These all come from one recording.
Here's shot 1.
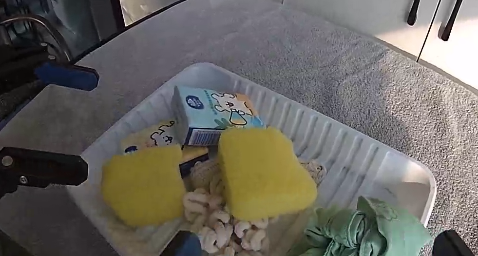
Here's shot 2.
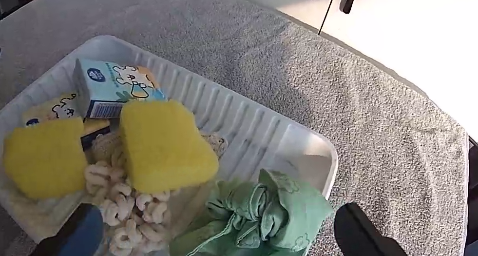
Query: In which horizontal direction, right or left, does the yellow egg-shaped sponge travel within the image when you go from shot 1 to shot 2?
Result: left
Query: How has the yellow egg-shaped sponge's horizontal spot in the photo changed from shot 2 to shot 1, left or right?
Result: right
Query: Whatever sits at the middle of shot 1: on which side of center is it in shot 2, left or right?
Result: left
